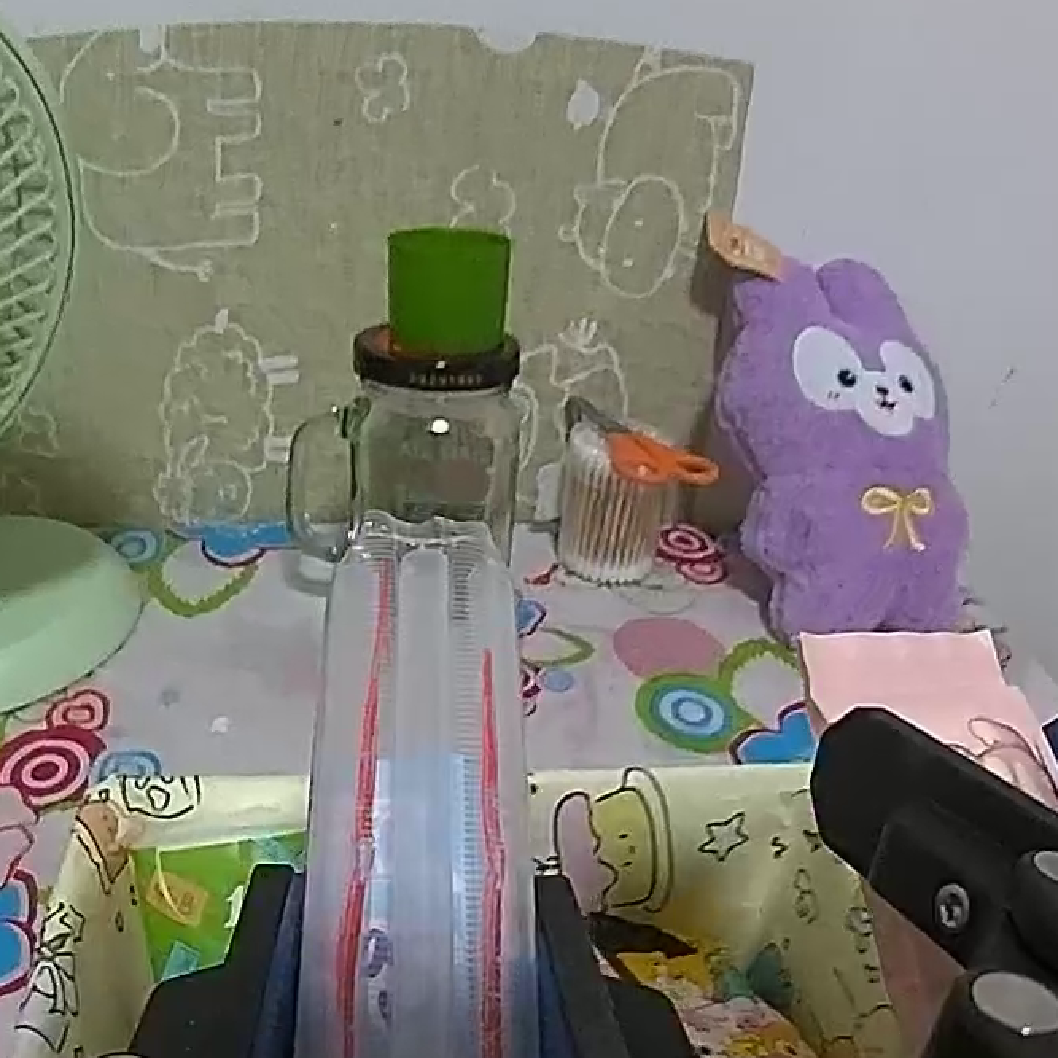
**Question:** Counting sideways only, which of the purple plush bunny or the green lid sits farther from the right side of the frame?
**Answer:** the green lid

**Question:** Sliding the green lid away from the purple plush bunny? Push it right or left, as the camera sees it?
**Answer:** left

